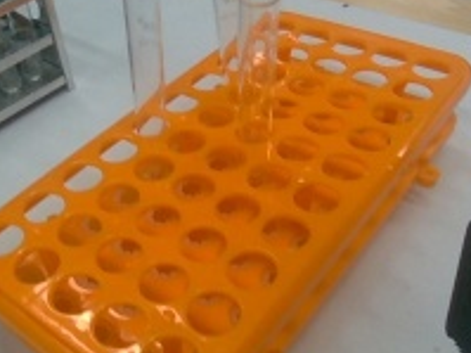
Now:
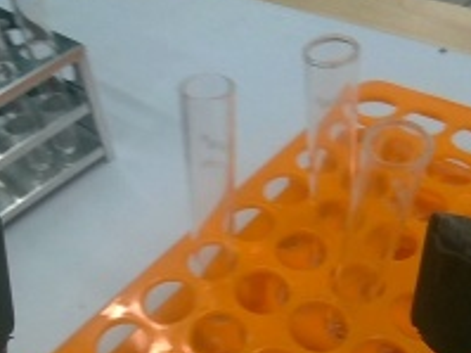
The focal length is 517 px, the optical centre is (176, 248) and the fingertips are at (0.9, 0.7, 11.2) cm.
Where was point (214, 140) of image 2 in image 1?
[147, 22]
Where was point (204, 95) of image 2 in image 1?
out of view
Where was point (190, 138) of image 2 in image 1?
[129, 22]
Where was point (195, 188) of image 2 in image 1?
[137, 73]
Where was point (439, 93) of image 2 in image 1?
[326, 19]
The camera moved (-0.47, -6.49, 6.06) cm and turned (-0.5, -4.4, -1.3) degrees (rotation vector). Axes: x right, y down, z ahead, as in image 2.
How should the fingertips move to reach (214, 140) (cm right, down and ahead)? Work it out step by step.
In image 1: (147, 22)
Lens distortion: small
Corrected for the turn = (147, 22) rotated by (0.5, 4.4, 1.3) degrees = (192, 17)
Disparity in y = 17 - 140 = -123 px
Pixels from centre = 17 - 248 = -231 px
Depth = (focal length * move down - pixels from centre * move ahead) / disparity = (517 * (-6.49) - (-231) * 6.06) / (-123) = (-3355.33 - (-1399.86)) / (-123) = -1955.47 / (-123) = 15.9 cm
Right of the camera = (x - centre x) * depth / focal length = (214 - 176) * 15.9 / 517 = 1.2 cm
Down from the camera = (y - centre y) * depth / focal length = (140 - 248) * 15.9 / 517 = -3.3 cm
Offset = (right, down, depth) - fingertips = (1.2, -3.3, 15.9) - (0.9, 0.7, 11.2) = (0.3, -4.0, 4.7) cm
If I closed now, would that point be between the fingertips? no
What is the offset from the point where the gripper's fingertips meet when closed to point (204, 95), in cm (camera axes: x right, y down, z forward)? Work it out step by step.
In image 1: out of view, so can't triangulate
Depth ~ 14.2 cm
Right of the camera = (x - centre x) * depth / focal length = (204 - 176) * 14.2 / 517 = 0.8 cm
Down from the camera = (y - centre y) * depth / focal length = (95 - 248) * 14.2 / 517 = -4.2 cm
Offset = (right, down, depth) - fingertips = (0.8, -4.2, 14.2) - (0.9, 0.7, 11.2) = (-0.1, -4.9, 3.0) cm
If I closed now, would that point be between the fingertips? no
